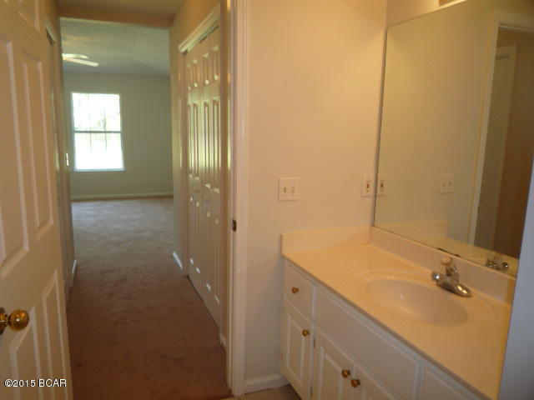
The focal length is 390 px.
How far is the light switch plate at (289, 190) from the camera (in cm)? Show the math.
Opposite edges: (288, 177), (288, 200)
Physical size ≈ 12.0 cm
Size in the image = 200 - 177 = 23 px
Depth = focal length · physical size / size in the image = 390 · 12.0 / 23 = 203.5 cm
